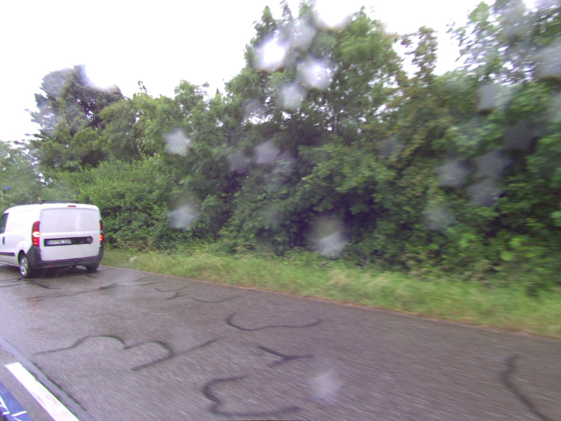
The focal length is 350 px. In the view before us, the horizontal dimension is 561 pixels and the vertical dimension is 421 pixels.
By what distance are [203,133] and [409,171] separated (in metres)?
5.20

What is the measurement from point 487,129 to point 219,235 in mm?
7242

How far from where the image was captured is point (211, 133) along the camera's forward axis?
9.66 metres

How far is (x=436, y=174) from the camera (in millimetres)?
7168

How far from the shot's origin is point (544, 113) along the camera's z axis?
668 cm

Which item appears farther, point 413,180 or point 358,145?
point 358,145

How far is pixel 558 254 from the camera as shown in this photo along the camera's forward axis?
21.2ft

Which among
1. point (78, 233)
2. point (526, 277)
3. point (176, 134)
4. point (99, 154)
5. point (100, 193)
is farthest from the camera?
point (99, 154)

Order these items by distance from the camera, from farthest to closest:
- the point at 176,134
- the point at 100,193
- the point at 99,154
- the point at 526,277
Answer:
the point at 99,154 → the point at 100,193 → the point at 176,134 → the point at 526,277

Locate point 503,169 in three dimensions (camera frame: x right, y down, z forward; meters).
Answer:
(4.59, -0.81, 7.38)

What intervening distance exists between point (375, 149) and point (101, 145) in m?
18.9

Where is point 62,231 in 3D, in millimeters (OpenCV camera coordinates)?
(-5335, 506, 8365)

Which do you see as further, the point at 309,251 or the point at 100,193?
the point at 100,193

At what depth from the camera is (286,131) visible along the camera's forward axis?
914cm

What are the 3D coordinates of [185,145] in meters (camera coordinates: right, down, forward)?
(-3.49, -2.30, 12.67)

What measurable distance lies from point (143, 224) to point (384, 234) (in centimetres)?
740

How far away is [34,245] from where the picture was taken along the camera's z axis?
799 cm

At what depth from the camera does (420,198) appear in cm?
733

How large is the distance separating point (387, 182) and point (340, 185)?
1.06m

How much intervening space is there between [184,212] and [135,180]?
12.8 feet

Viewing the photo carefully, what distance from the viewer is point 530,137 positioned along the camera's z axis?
7820 millimetres

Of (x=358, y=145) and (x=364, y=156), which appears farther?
(x=358, y=145)

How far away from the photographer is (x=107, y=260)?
10.5 m
